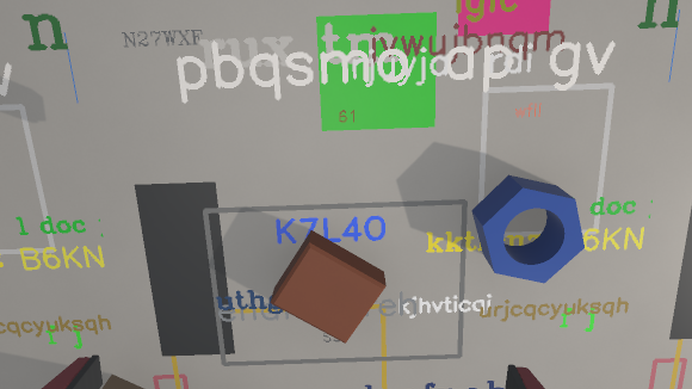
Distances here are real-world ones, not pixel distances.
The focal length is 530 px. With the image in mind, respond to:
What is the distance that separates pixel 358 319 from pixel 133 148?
10.2cm

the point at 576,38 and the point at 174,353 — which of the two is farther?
the point at 174,353

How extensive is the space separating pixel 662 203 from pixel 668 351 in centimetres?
6.5

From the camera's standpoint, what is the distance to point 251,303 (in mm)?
210

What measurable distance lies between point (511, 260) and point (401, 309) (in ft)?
0.161

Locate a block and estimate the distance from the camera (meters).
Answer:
(328,286), 0.191 meters

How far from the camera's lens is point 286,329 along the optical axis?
8.40 inches

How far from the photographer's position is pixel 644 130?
19.0 cm

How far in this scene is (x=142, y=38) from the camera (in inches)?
7.10

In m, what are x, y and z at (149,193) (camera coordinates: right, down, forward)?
(-0.072, 0.000, 0.196)

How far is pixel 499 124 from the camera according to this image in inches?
7.44

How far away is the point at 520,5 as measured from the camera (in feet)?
0.581

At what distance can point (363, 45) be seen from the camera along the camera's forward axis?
0.594 feet

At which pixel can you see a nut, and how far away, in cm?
(538,251), 19.4 cm

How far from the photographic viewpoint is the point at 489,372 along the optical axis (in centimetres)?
21.9

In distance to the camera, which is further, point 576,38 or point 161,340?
point 161,340

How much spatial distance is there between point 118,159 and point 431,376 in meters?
0.149

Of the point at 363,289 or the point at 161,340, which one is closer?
the point at 363,289

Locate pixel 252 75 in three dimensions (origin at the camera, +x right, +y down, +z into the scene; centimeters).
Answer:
(-3.2, -4.1, 18.4)
